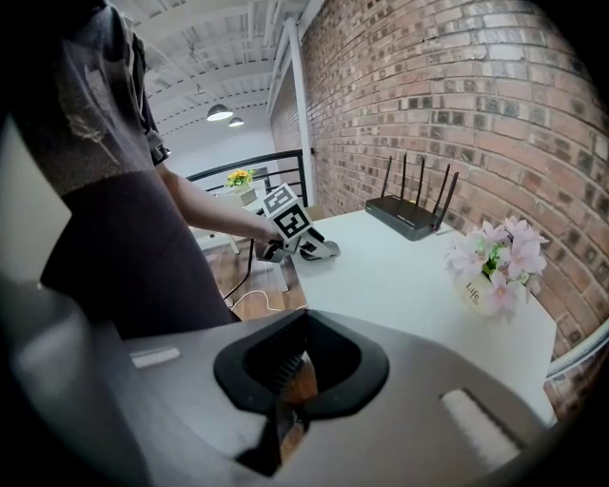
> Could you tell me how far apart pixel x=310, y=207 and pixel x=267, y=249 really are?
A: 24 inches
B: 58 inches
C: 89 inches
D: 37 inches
B: 58 inches
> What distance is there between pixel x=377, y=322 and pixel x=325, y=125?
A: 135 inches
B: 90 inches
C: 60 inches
C: 60 inches
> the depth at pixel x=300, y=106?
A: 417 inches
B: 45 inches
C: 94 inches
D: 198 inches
B: 45 inches
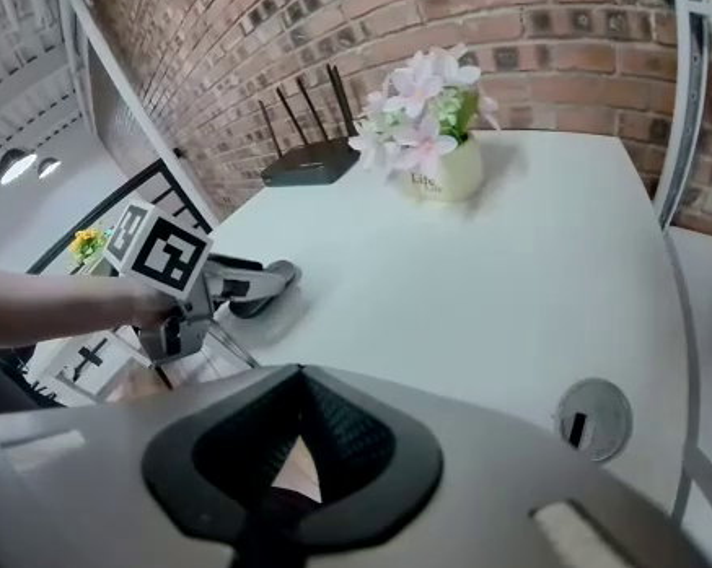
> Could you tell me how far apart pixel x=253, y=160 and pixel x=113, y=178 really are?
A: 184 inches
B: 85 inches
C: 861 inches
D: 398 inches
A: 184 inches
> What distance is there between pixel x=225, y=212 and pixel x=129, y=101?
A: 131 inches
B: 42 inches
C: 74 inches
B: 42 inches
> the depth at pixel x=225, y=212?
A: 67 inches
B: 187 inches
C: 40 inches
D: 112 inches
A: 67 inches
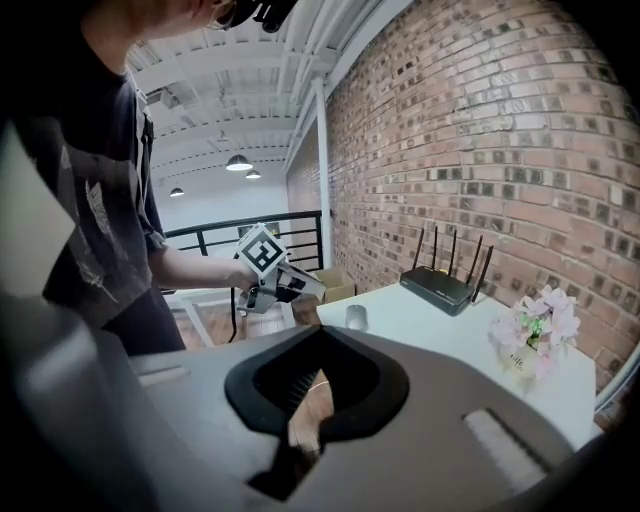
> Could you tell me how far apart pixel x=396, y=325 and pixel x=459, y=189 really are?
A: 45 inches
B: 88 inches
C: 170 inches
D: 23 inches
D: 23 inches
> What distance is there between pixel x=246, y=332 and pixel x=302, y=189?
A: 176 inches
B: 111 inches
B: 111 inches
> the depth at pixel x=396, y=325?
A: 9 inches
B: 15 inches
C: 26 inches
B: 15 inches
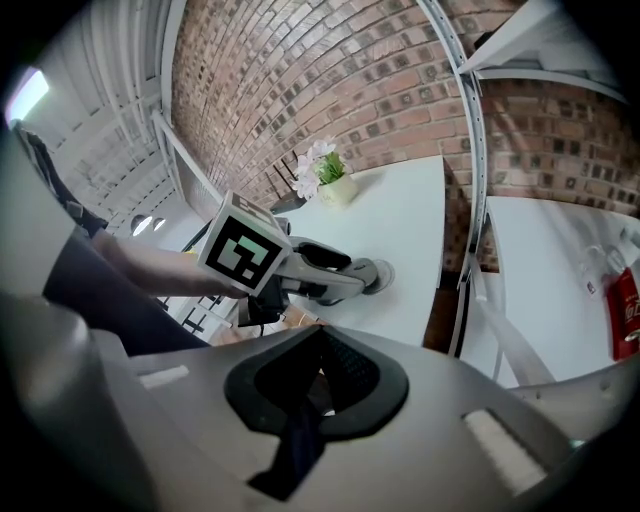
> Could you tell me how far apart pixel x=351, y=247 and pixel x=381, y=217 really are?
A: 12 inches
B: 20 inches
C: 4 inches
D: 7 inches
C: 4 inches
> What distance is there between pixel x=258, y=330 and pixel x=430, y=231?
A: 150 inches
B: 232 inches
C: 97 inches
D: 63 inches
D: 63 inches
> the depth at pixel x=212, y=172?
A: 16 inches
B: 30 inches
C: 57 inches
C: 57 inches
